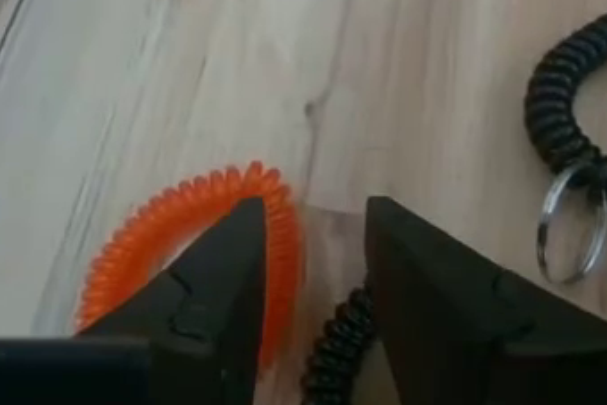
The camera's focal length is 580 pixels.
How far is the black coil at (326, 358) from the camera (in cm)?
12.0
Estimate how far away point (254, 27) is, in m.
0.152
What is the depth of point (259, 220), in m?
0.094
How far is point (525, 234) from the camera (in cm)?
12.2
